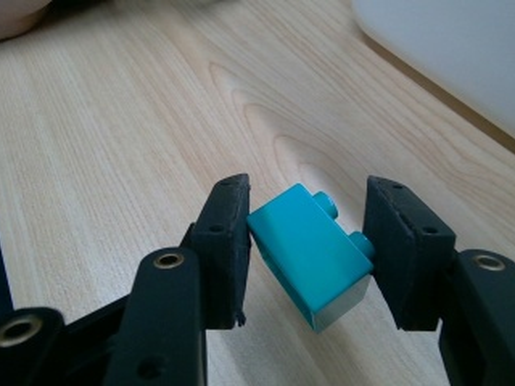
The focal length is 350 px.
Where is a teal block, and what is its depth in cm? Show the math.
Location: (316, 259)
Opposite edges: (278, 196), (354, 304)
Size in pixels = √((354 - 278)² + (304 - 196)²) = 132 px
Real size ≈ 3.7 cm
Depth = focal length · real size / size in pixels = 350 · 3.7 / 132 = 9.8 cm
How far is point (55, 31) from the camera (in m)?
0.26
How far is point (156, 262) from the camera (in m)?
0.07
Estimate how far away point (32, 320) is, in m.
0.06
